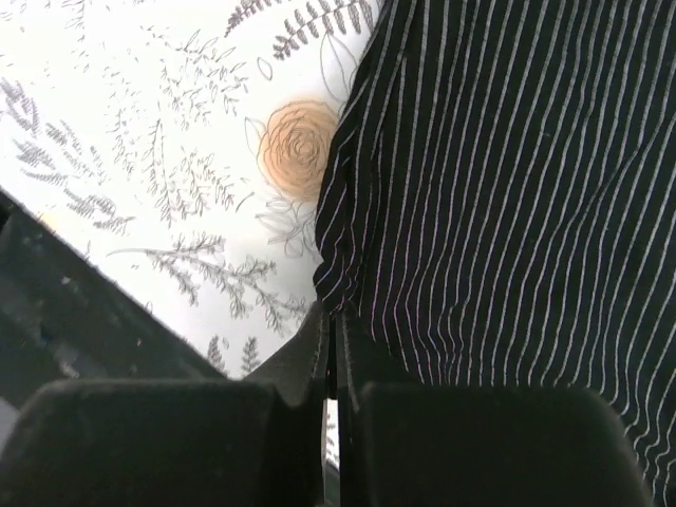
How far is pixel (150, 200) beyond pixel (503, 51) as seen from the camera? Write numbers in words.
Answer: five centimetres
For the log: distance between pixel (463, 96) and pixel (589, 218)? Write numbers in words.
Answer: six centimetres
From where this photo was taken, how far away is pixel (605, 209)? Write numbers in words.
Answer: fifteen centimetres
